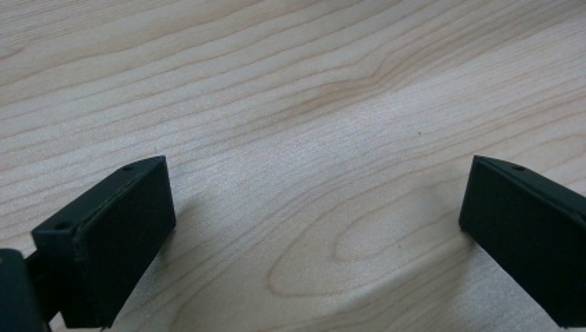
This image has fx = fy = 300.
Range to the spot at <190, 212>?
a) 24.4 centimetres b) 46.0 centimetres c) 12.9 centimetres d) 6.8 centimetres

c

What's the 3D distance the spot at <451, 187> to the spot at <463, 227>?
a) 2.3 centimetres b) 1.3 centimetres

a

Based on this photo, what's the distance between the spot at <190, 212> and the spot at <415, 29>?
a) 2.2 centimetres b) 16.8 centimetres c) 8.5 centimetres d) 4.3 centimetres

b

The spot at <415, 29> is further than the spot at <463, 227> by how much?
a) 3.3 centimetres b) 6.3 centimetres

b

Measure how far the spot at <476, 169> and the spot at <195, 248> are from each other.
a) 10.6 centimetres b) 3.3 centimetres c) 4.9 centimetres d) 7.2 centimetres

a

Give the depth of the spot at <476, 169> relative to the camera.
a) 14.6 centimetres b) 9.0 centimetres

b

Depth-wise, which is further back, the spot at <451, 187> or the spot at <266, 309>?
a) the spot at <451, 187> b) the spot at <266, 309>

a

